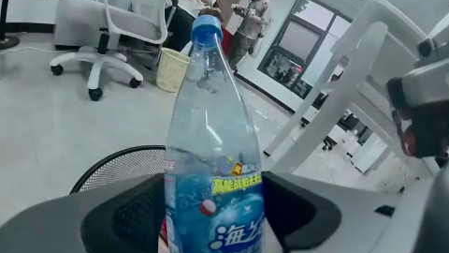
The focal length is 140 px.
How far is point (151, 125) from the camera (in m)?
0.620
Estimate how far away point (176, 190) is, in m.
0.067
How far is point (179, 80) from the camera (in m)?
0.969
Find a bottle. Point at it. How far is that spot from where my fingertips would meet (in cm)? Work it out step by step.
Where the fingertips would meet: at (221, 171), depth ≈ 11.0 cm
Bottle: at (213, 187), depth ≈ 6.2 cm
Forward = object depth − fingertip depth = 6.2 − 11.0 = -4.8 cm
Right of the fingertips ≈ -0.7 cm
Down from the fingertips ≈ -1.5 cm
Distance = √(forward² + right² + down²) = √((-4.8)² + (-0.7)² + (-1.5)²) = 5.1 cm
